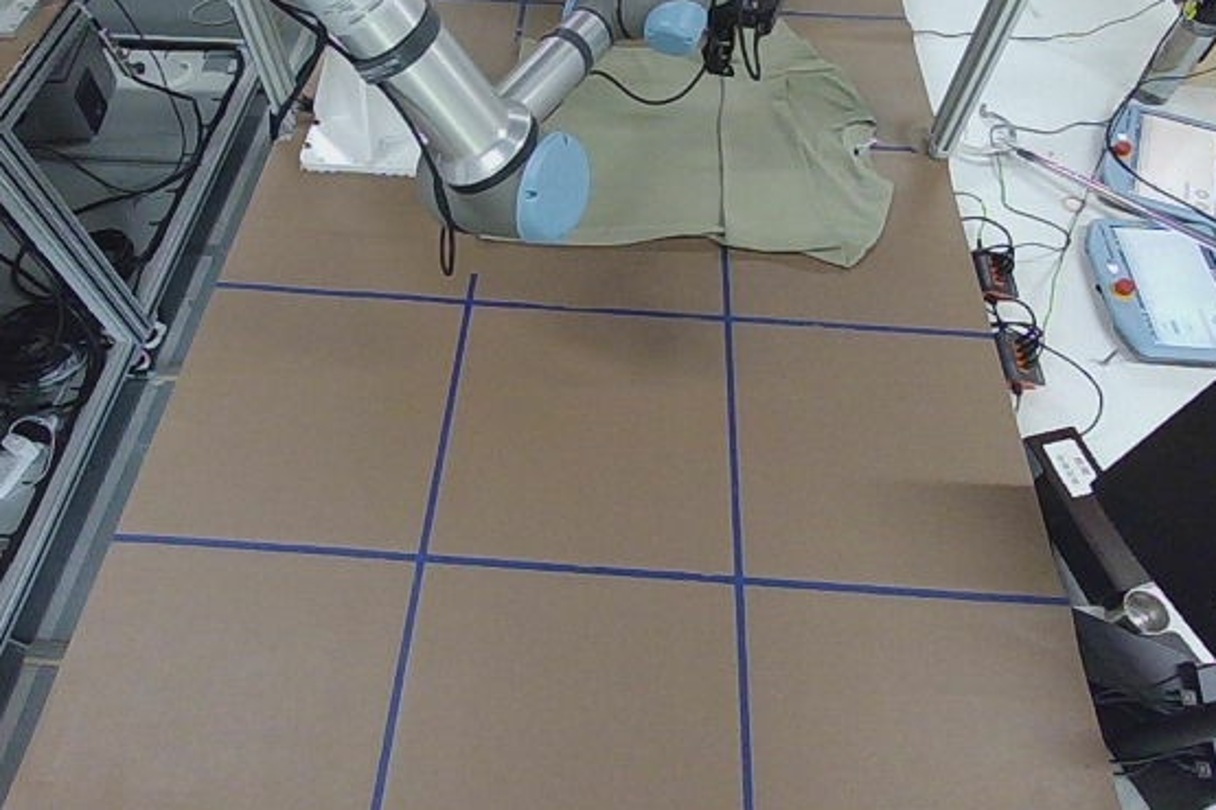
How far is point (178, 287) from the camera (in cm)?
228.7
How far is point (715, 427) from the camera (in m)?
1.129
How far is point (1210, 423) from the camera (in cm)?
83.3
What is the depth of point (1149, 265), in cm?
141.1
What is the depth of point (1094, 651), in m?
1.017
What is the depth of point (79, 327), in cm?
202.0
